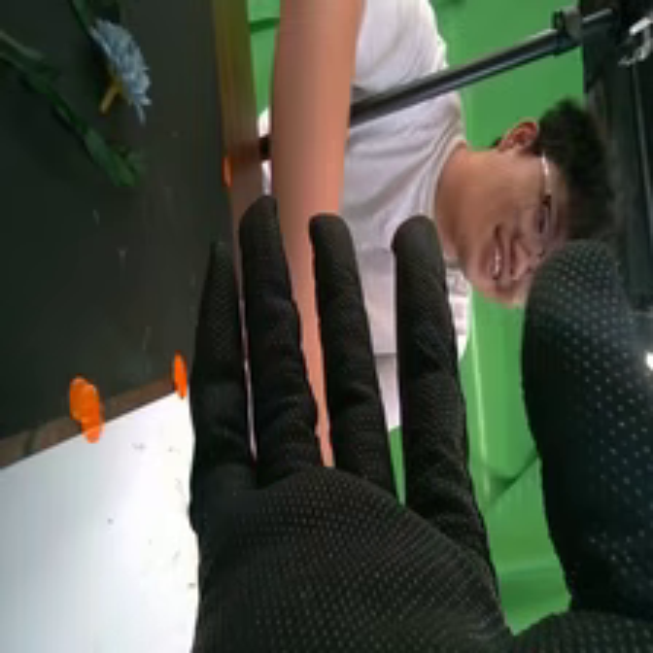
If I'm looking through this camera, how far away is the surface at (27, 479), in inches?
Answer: 5.7in
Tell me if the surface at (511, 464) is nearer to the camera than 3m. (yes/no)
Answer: Yes
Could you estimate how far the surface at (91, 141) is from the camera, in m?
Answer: 0.191m
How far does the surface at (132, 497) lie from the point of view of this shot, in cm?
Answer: 19.9cm
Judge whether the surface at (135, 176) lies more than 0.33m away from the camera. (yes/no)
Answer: No
